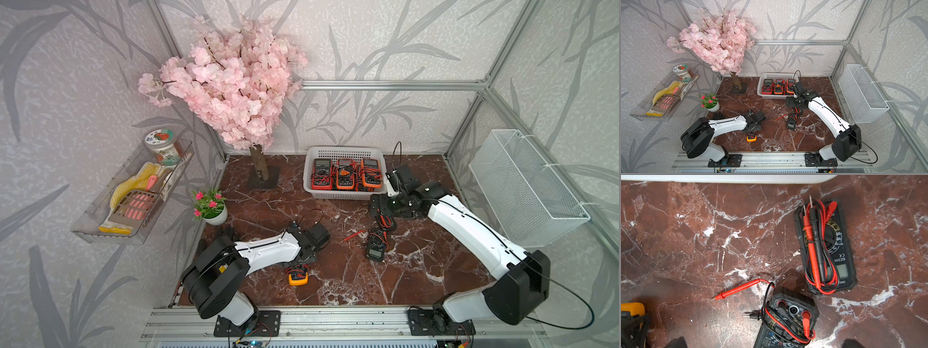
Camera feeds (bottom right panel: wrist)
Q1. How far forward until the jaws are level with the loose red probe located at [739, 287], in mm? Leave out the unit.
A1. 155

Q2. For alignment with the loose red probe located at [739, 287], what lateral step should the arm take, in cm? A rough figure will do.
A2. left by 4

